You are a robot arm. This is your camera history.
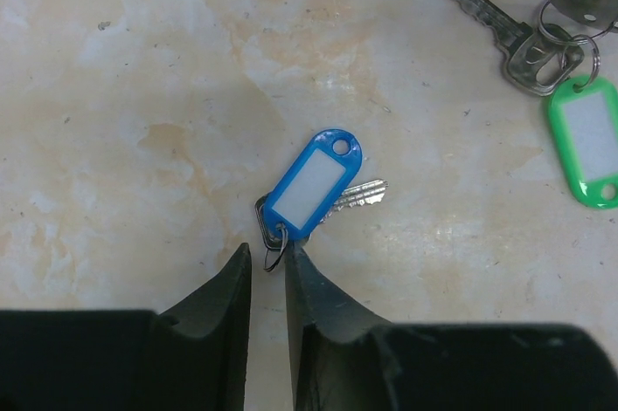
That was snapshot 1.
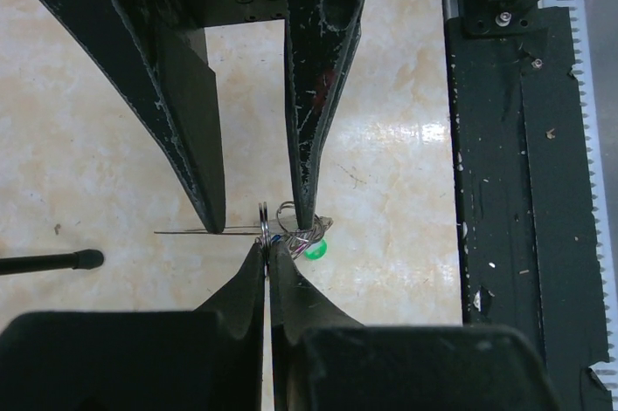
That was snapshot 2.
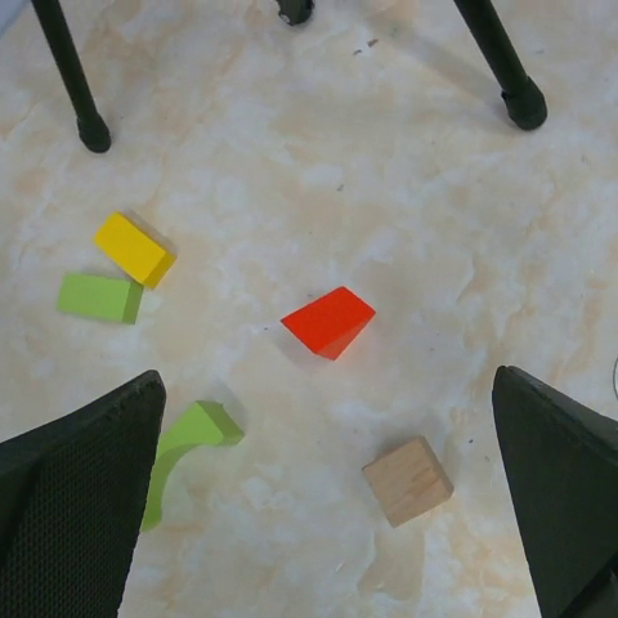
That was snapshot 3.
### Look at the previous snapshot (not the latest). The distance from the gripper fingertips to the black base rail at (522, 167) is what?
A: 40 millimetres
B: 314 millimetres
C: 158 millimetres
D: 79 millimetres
B: 314 millimetres

